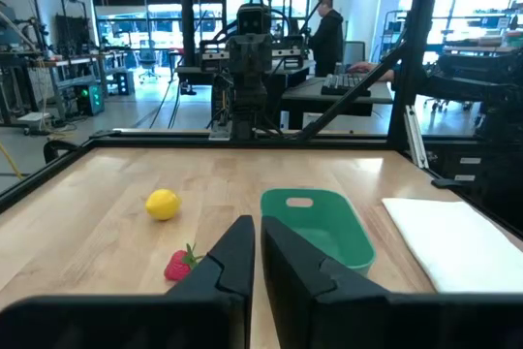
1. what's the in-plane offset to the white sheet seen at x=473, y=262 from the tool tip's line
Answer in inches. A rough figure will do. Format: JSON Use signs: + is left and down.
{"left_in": -10, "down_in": 6}
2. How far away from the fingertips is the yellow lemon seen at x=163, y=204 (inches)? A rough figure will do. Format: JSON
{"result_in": 13}
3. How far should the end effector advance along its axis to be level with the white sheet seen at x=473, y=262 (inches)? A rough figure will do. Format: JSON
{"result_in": 8}
